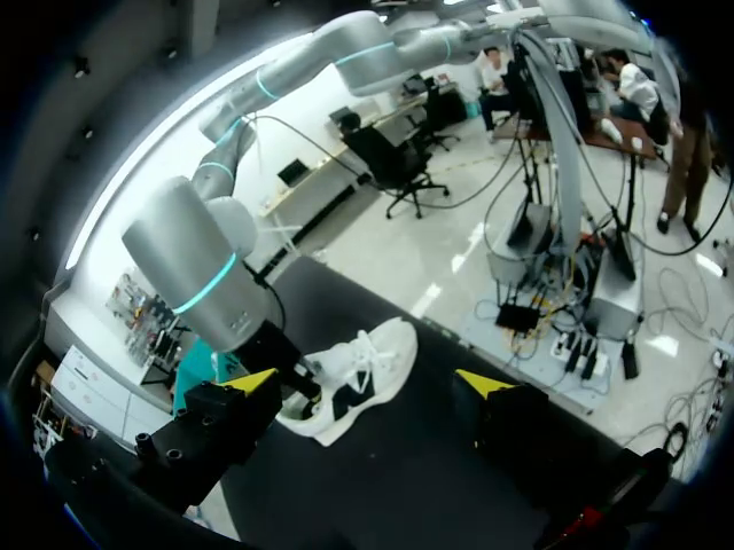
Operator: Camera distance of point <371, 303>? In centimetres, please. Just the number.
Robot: 57.7
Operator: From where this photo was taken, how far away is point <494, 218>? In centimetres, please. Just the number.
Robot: 161.8
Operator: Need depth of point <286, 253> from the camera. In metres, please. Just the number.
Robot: 3.279
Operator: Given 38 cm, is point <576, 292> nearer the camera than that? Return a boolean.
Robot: false
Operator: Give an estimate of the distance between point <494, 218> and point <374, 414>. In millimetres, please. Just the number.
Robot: 1716
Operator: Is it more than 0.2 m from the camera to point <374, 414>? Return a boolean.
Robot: true
